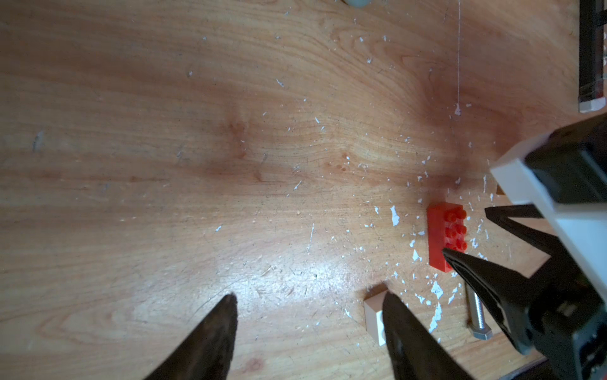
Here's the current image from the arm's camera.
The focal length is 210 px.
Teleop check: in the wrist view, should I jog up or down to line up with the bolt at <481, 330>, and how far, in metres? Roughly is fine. 0.18 metres down relative to the gripper axis.
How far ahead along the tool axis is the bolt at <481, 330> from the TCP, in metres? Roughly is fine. Approximately 0.10 metres.
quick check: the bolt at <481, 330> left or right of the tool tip Right.
